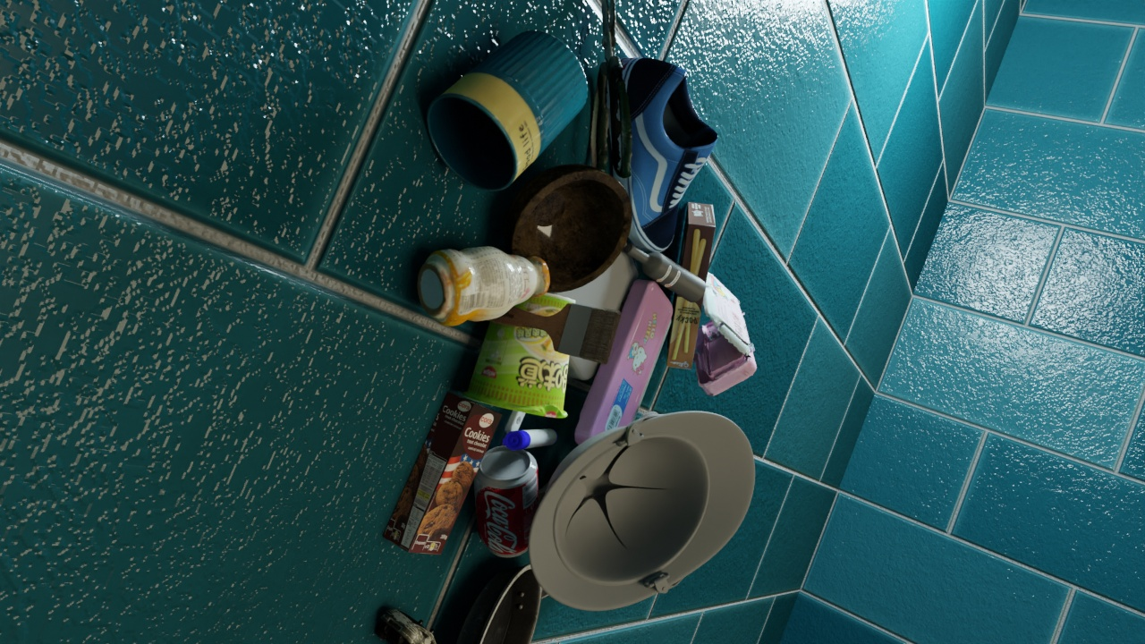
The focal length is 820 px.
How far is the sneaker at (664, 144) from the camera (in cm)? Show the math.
Opposite edges: (658, 59), (664, 251)
Actual size across the line of sight ≈ 20.3 cm
Apparent size = sqrt((664 - 658)^2 + (251 - 59)^2) = 192 px
Depth = focal length * actual size / apparent size = 820 * 20.3 / 192 = 86.7 cm
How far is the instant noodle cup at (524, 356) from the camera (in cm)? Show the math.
Opposite edges: (547, 293), (547, 417)
Actual size across the line of sight ≈ 11.4 cm
Apparent size = 417 - 293 = 124 px
Depth = focal length * actual size / apparent size = 820 * 11.4 / 124 = 75.4 cm
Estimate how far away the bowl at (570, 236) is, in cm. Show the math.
Opposite edges: (570, 165), (570, 290)
Actual size across the line of sight ≈ 11.5 cm
Apparent size = 290 - 165 = 125 px
Depth = focal length * actual size / apparent size = 820 * 11.5 / 125 = 75.4 cm
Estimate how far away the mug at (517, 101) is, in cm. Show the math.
Opposite edges: (447, 166), (568, 46)
Actual size across the line of sight ≈ 13.4 cm
Apparent size = sqrt((568 - 447)^2 + (166 - 46)^2) = 170 px
Depth = focal length * actual size / apparent size = 820 * 13.4 / 170 = 64.6 cm
